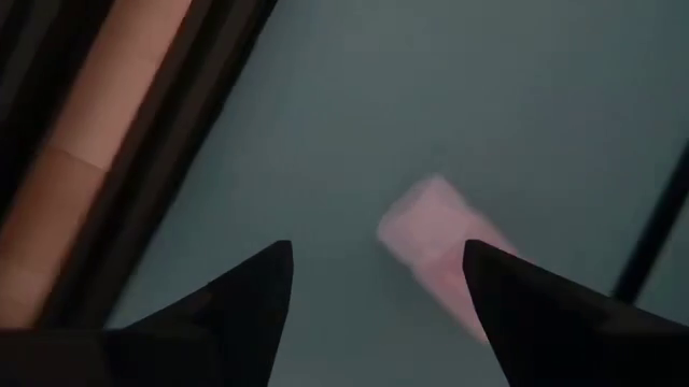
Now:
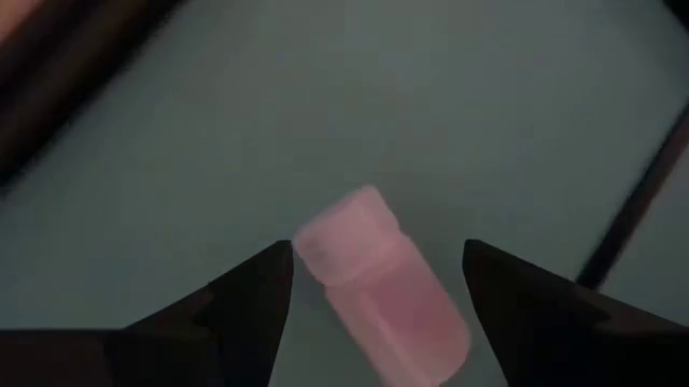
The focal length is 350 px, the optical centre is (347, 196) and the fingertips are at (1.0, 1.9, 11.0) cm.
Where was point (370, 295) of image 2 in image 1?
[452, 270]
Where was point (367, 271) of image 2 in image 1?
[447, 252]
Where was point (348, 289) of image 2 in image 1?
[434, 267]
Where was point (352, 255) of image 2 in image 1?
[432, 240]
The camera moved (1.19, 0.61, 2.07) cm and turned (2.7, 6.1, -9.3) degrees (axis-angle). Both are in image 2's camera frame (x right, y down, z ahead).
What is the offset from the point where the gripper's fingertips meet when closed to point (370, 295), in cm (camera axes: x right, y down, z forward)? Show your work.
Match in image 1: (452, 270)
Lens distortion: small
Corrected for the turn = (452, 270) rotated by (-2.7, -6.1, 9.3) degrees = (399, 298)
Disparity in x = 399 - 370 = 29 px
Pixels from centre = 399 - 347 = 52 px
Depth = (focal length × move right - pixels from centre × move ahead) / disparity = (350 × 1.19 - 52 × 2.07) / 29 = (416.5 - 107.64) / 29 = 308.86 / 29 = 10.7 cm
Right of the camera = (x - centre x) × depth / focal length = (370 - 347) × 10.7 / 350 = 0.7 cm
Down from the camera = (y - centre y) × depth / focal length = (295 - 196) × 10.7 / 350 = 3.0 cm
Offset = (right, down, depth) - fingertips = (0.7, 3.0, 10.7) - (1.0, 1.9, 11.0) = (-0.3, 1.1, -0.3) cm
Would the fingertips close on that exact spot? yes
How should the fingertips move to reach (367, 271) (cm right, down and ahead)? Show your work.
Match in image 1: (447, 252)
Lens distortion: small
Corrected for the turn = (447, 252) rotated by (-2.7, -6.1, 9.3) degrees = (397, 280)
Disparity in x = 397 - 367 = 30 px
Pixels from centre = 397 - 347 = 50 px
Depth = (focal length × move right - pixels from centre × move ahead) / disparity = (350 × 1.19 - 50 × 2.07) / 30 = (416.5 - 103.5) / 30 = 313 / 30 = 10.4 cm
Right of the camera = (x - centre x) × depth / focal length = (367 - 347) × 10.4 / 350 = 0.6 cm
Down from the camera = (y - centre y) × depth / focal length = (271 - 196) × 10.4 / 350 = 2.2 cm
Offset = (right, down, depth) - fingertips = (0.6, 2.2, 10.4) - (1.0, 1.9, 11.0) = (-0.4, 0.3, -0.6) cm
Would the fingertips close on that exact spot? yes
